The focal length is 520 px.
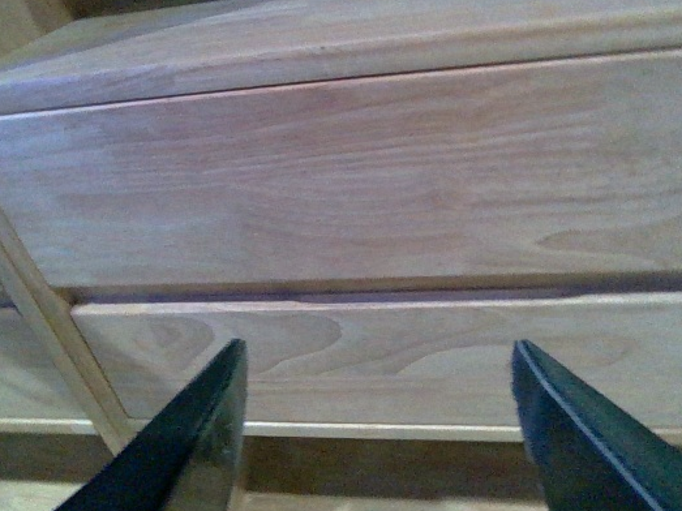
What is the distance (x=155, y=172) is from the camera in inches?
11.90

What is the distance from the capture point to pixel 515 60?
0.243 meters

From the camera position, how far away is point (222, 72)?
0.262 metres

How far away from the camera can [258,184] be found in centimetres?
30.0

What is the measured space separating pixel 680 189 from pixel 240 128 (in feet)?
0.774

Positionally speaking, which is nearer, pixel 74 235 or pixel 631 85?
pixel 631 85

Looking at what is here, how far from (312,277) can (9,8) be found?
280mm

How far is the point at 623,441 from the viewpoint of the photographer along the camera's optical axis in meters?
0.072

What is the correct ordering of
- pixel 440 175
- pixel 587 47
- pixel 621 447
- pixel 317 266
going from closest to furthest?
pixel 621 447
pixel 587 47
pixel 440 175
pixel 317 266

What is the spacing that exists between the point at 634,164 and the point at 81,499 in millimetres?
286

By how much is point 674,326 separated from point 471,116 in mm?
206

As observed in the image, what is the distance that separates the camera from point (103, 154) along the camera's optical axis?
0.979 ft

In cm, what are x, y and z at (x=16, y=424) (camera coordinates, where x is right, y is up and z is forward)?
(-31.8, -16.5, 50.2)

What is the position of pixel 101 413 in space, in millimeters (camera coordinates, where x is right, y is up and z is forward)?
(-221, -146, 476)

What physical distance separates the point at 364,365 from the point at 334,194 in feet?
0.520

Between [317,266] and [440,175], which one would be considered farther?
[317,266]

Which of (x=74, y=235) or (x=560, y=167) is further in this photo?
(x=74, y=235)

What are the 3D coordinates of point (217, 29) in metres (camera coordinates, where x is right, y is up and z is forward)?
(-0.079, 0.144, 0.324)

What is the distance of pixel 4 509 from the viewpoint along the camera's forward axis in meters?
0.885

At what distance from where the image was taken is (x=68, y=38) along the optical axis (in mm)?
361

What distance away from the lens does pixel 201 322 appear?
38.9 cm

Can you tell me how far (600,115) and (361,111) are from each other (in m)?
0.117

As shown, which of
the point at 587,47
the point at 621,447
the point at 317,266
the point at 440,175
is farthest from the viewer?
the point at 317,266
